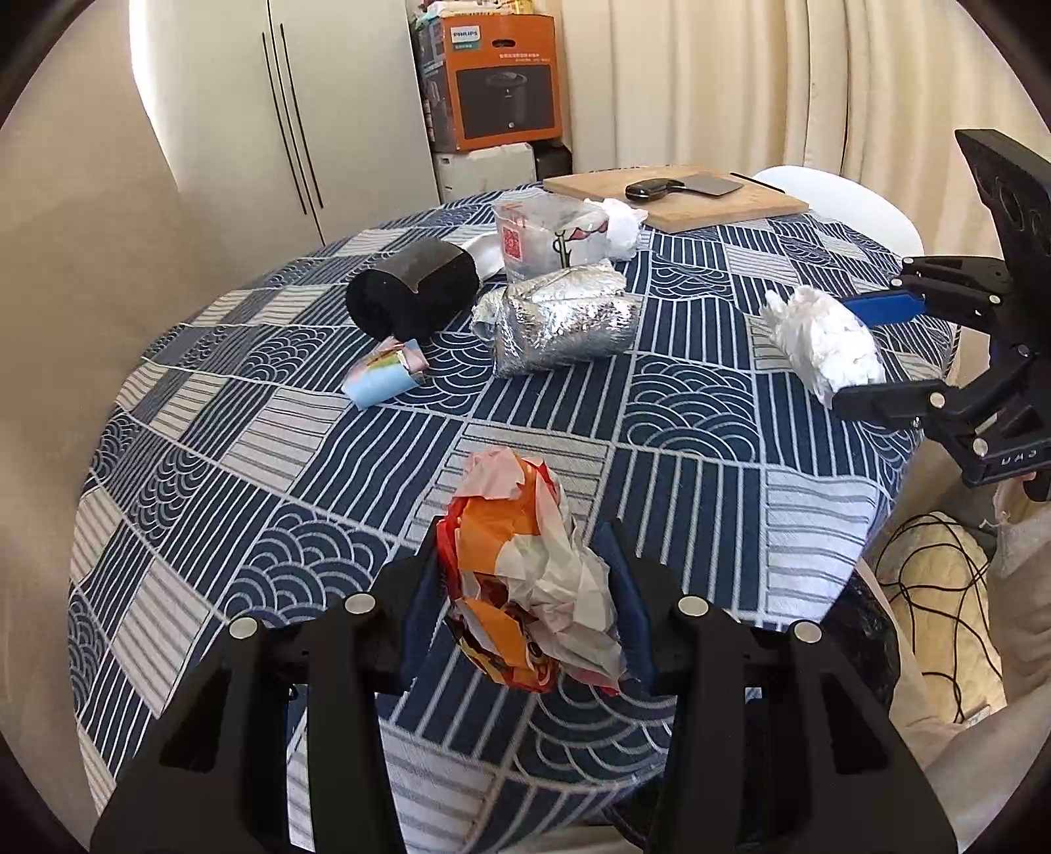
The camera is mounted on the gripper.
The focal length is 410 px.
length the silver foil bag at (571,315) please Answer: Roughly 9 cm
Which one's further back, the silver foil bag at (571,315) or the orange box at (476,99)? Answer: The orange box
